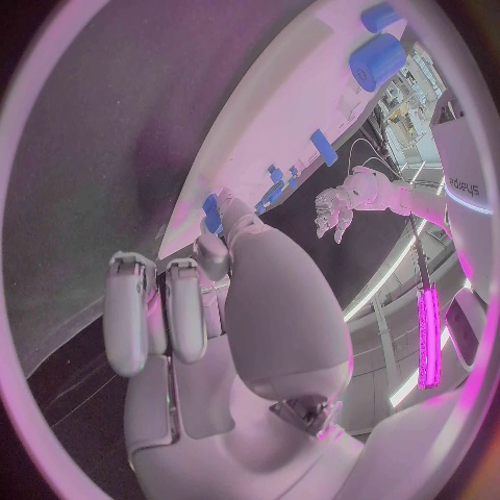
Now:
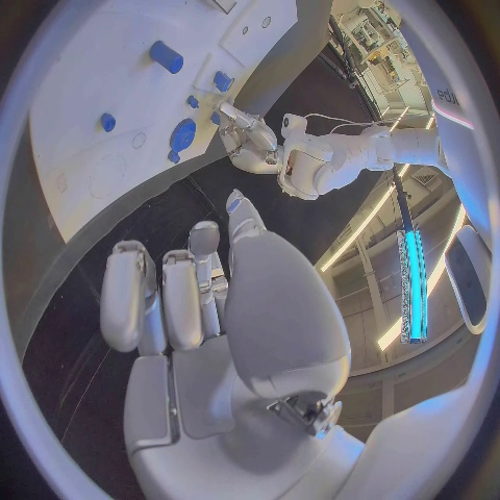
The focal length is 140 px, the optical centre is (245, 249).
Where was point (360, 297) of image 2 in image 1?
[373, 356]
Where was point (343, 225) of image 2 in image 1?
[364, 283]
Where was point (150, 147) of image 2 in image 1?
[255, 195]
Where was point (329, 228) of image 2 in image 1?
[351, 285]
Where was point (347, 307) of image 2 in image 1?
[359, 366]
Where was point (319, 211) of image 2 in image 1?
[343, 269]
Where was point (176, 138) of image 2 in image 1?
[272, 193]
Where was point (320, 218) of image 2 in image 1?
[344, 275]
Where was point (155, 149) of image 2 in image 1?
[255, 198]
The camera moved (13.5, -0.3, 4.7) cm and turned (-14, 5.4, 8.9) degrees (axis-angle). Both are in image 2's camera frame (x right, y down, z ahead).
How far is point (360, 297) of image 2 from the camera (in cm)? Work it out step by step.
Match in image 1: (373, 356)
Lens distortion: too large to triangulate
Depth by eye ≈ 209.6 cm
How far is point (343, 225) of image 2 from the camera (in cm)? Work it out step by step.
Match in image 1: (364, 283)
Lens distortion: too large to triangulate
Depth by eye ≈ 113.0 cm
